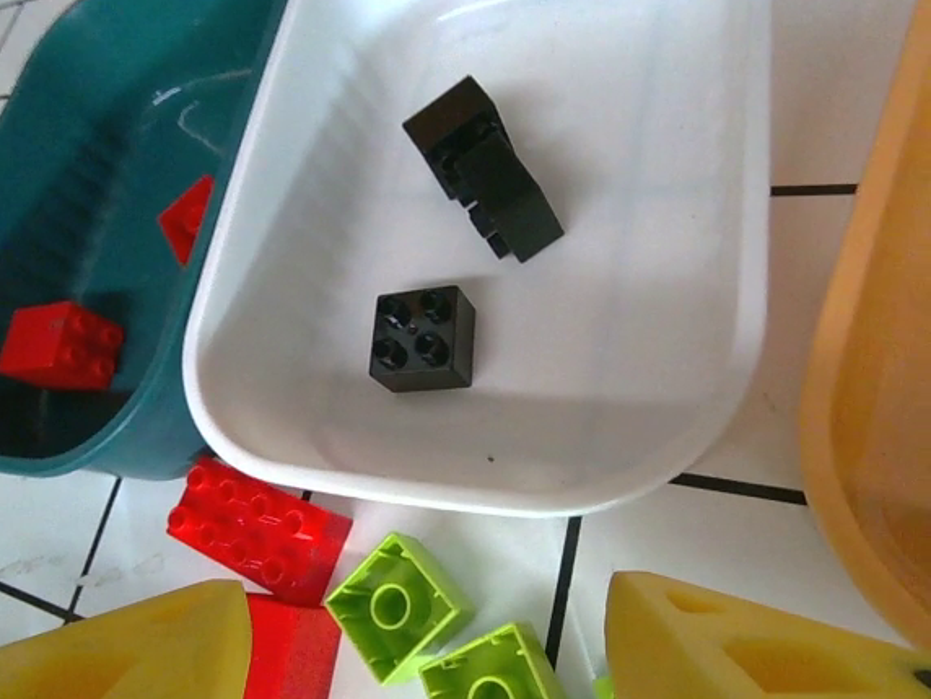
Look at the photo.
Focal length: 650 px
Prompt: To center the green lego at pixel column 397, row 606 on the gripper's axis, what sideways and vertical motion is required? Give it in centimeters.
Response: You'd move 0.6 cm left and 7.9 cm down.

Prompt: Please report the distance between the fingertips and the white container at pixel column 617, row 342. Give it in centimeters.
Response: Around 14.3 cm, I'd say.

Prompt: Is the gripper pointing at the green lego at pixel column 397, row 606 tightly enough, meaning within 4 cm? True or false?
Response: false

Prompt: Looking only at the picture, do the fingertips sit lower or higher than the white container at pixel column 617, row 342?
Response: The fingertips are lower in the picture.

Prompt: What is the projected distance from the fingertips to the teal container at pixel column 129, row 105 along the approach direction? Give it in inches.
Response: Approximately 12.6 in.

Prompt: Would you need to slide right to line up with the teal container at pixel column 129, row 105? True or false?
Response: false

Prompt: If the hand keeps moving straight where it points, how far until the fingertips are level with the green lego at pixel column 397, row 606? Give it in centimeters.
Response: 7.6 cm.

